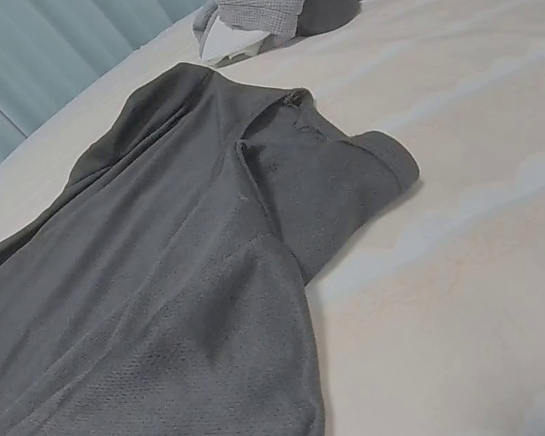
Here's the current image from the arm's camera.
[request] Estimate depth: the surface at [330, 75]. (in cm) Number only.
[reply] 26.9
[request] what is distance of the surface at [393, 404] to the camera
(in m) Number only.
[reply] 0.093
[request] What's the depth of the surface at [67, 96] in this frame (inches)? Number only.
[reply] 54.1
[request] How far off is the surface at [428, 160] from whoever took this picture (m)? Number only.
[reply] 0.165
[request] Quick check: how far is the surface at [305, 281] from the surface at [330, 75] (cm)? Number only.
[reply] 18.3
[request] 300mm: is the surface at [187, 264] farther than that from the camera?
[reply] Nope.
